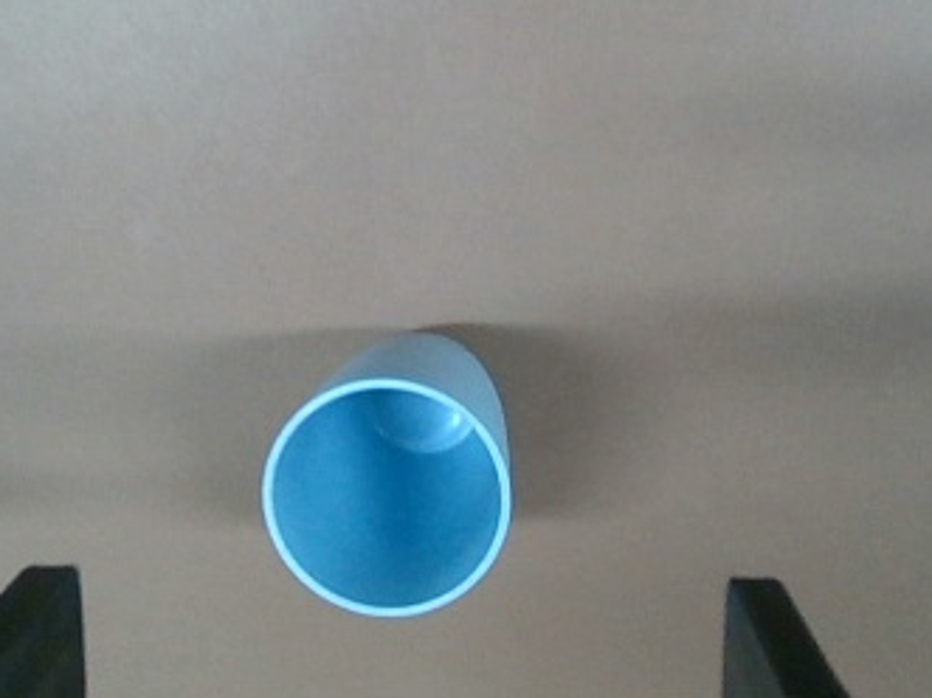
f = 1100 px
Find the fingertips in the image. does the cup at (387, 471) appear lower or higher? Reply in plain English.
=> In the image, the cup at (387, 471) appears higher than the fingertips.
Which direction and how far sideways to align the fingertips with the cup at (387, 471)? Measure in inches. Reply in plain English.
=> The left/right gap between the gripper fingers and the cup at (387, 471) measures 1 in to the left.
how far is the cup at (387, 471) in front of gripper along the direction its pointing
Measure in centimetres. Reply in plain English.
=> The along-axis distance from the fingertips to the cup at (387, 471) works out to 27 cm.
